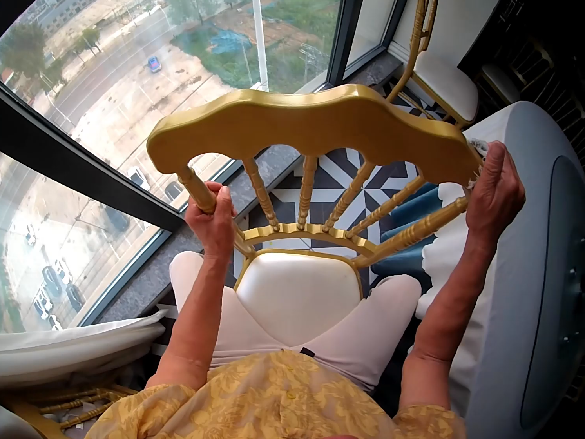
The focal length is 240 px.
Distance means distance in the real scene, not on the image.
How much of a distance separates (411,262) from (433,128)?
1.900 feet

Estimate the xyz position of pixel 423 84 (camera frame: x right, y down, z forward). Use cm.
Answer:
(60.7, -59.3, 83.6)

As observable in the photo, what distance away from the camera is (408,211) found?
2.969ft

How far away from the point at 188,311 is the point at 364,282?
34.18 inches

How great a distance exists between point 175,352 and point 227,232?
0.741 feet

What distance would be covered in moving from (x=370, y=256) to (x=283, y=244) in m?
0.609

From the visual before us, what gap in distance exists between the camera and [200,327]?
343mm

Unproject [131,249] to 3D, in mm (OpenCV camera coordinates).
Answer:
(-686, 136, 861)

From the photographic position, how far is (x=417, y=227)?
382 millimetres

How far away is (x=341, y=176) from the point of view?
1158 mm

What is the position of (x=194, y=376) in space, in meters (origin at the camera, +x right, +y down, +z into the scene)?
(-0.144, 0.248, 0.292)

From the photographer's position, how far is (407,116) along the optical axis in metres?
0.208

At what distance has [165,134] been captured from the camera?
19.5 centimetres

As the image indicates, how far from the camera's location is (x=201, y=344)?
0.339 metres

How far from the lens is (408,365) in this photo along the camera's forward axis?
12.36 inches

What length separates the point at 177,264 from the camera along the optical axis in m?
0.617

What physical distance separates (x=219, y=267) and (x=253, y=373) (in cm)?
17.7
